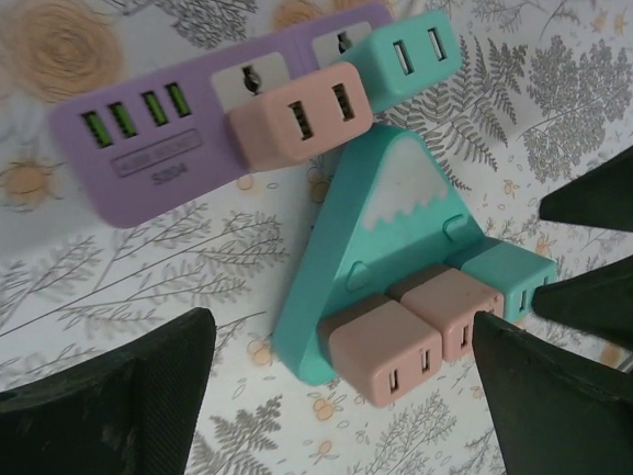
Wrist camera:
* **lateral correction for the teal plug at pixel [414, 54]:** right
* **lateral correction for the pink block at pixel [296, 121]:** left
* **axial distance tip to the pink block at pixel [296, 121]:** 4.7cm
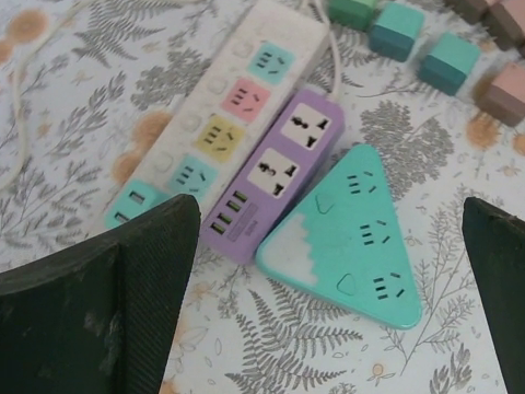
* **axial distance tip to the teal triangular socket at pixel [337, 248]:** 7.5cm
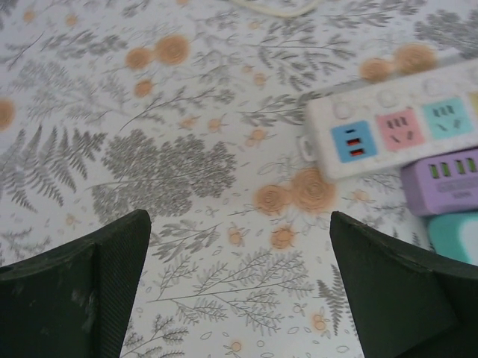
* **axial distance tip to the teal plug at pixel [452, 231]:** 3.5cm
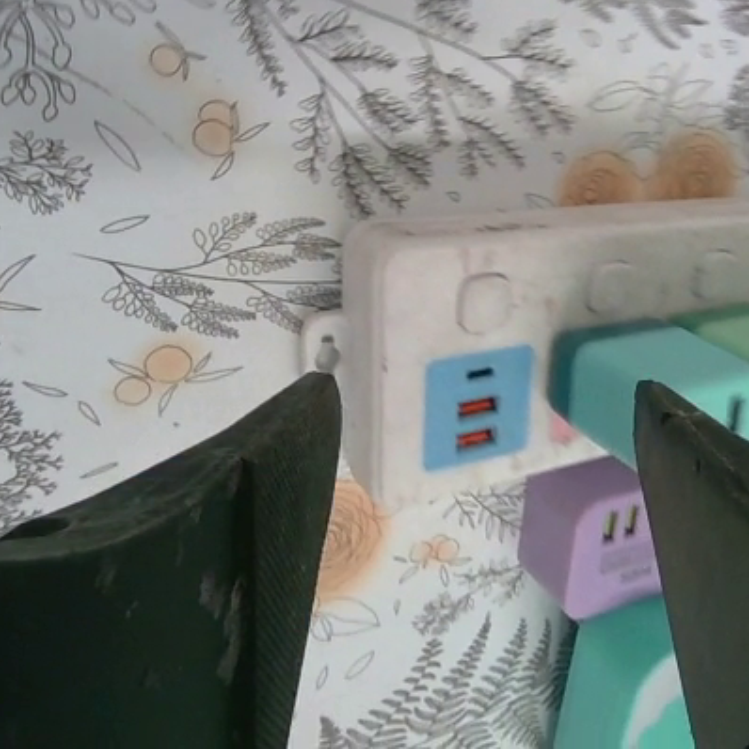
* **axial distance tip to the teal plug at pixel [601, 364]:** 3.2cm
